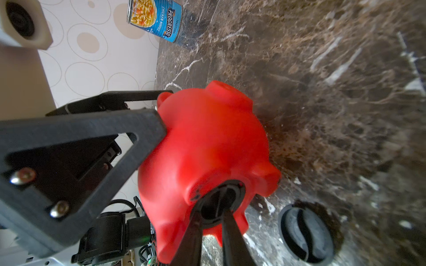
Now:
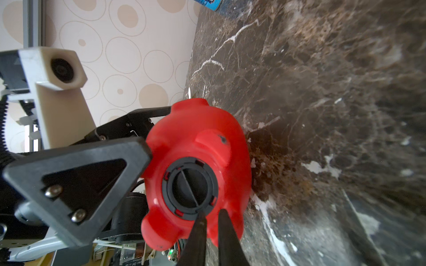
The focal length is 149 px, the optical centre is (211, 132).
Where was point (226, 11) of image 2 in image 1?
[181, 45]
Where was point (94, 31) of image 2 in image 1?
[51, 57]
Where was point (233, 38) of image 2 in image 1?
[187, 68]
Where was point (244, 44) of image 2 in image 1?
[195, 74]
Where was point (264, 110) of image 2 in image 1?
hidden
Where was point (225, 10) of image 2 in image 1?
[180, 44]
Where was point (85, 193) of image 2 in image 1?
moved
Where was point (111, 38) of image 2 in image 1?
[71, 64]
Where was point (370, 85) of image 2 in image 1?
[254, 107]
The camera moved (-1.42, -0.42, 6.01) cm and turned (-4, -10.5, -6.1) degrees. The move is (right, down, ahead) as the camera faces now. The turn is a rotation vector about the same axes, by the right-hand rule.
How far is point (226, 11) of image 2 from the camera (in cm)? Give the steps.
In image 1: (181, 45)
Lens distortion: small, but non-square pixels can throw off triangulation
Depth by eye ≈ 28.2 cm
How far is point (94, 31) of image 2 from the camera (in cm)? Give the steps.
In image 1: (51, 57)
Lens distortion: small, but non-square pixels can throw off triangulation
Depth by eye ≈ 45.6 cm
